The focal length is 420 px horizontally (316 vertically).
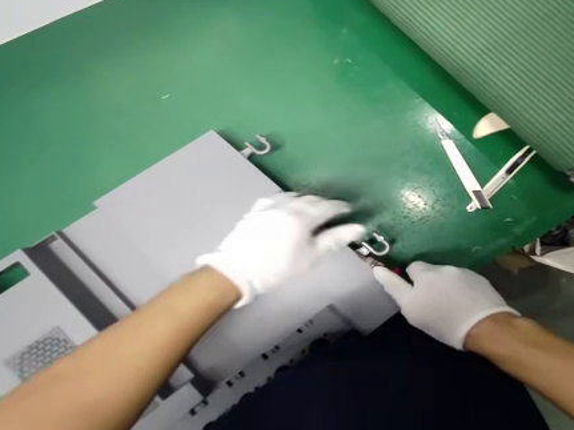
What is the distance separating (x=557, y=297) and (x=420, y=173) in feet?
3.38

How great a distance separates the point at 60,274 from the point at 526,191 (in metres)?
0.58

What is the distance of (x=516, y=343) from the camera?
1.301ft

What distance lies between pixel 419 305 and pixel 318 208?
167 millimetres

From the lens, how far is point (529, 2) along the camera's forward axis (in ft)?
1.22

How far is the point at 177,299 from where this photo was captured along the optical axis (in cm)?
38.9

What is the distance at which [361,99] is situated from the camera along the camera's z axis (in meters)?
0.55

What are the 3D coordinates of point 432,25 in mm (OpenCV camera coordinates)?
(168, -292, 431)

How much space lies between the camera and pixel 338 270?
52.5 centimetres

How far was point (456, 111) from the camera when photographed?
53.0 centimetres

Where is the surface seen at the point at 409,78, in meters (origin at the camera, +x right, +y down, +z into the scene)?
(0.167, -0.246, 0.534)

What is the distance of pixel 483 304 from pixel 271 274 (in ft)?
0.69

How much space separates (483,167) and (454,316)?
0.792 feet

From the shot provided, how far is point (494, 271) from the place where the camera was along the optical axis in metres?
1.27

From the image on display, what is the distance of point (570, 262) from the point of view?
701mm

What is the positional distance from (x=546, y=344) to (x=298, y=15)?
595 millimetres

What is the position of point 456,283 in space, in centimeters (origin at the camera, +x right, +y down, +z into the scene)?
(17.2, 9.2, 44.7)

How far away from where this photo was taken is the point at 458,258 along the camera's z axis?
0.54m
